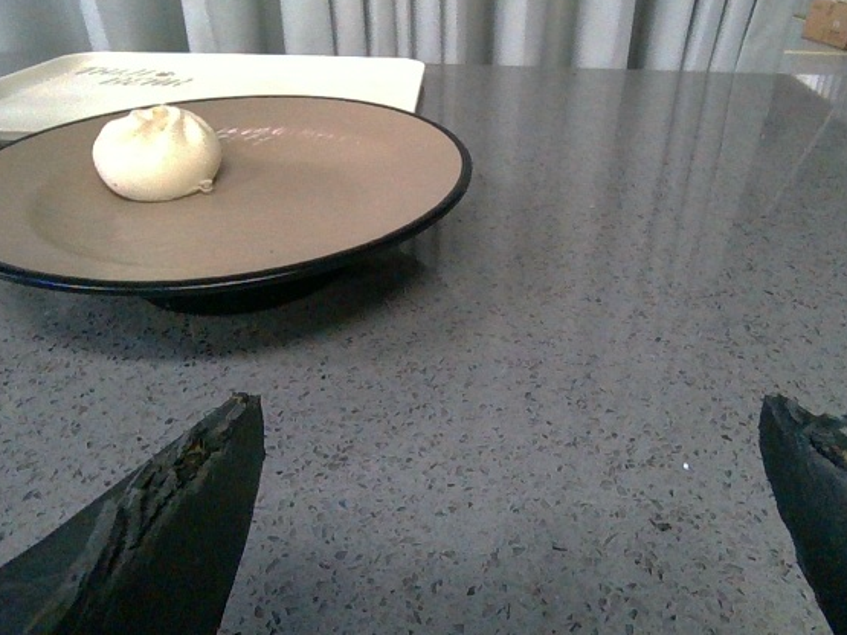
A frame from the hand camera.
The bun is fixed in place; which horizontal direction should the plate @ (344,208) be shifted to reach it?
left
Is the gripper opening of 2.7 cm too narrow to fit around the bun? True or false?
true
